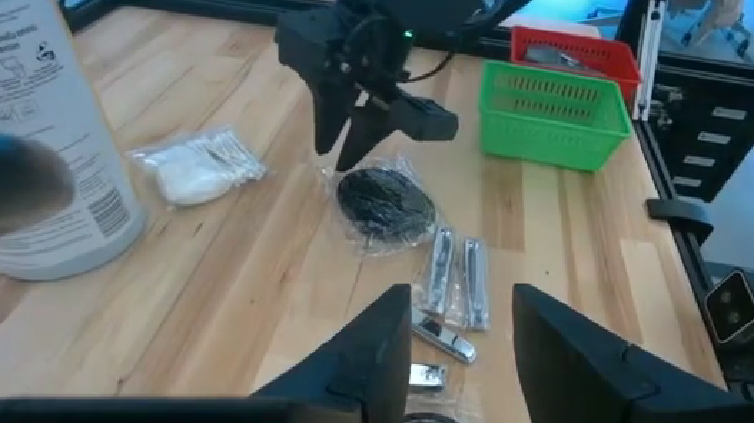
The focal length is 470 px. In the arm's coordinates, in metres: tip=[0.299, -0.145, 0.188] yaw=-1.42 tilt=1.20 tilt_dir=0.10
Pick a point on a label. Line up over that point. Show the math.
Label: pixel (30, 99)
Where the gripper would land: below the image
Gap right in the image ≈ -0.228 m
Gap up in the image ≈ 0.171 m
Image right, in the arm's axes = (cos(yaw), sin(yaw)) = (cos(-1.42), sin(-1.42)) = (0.150, -0.989)
Image up, in the arm's axes = (-sin(yaw), cos(yaw)) = (0.989, 0.150)
Move = gap right * image right + gap up * image up = -0.228 * (0.150, -0.989) + 0.171 * (0.989, 0.150) = (0.135, 0.251) m
New position = tip + move = (0.299, -0.145) + (0.135, 0.251) = (0.434, 0.106) m
Distance to move = sqrt(0.135^2 + 0.251^2) = 0.285 m
Already lined up (within 0.02 m)? 0.285 >= 0.02, so no
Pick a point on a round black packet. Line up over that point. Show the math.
Round black packet: pixel (387, 206)
Where the gripper would land: below the image
Gap right in the image ≈ -0.027 m
Gap up in the image ≈ 0.256 m
Image right, in the arm's axes = (cos(yaw), sin(yaw)) = (cos(-1.42), sin(-1.42)) = (0.150, -0.989)
Image up, in the arm's axes = (-sin(yaw), cos(yaw)) = (0.989, 0.150)
Move = gap right * image right + gap up * image up = -0.027 * (0.150, -0.989) + 0.256 * (0.989, 0.150) = (0.249, 0.065) m
New position = tip + move = (0.299, -0.145) + (0.249, 0.065) = (0.548, -0.080) m
Distance to move = sqrt(0.249^2 + 0.065^2) = 0.257 m
Already lined up (within 0.02 m)? 0.257 >= 0.02, so no
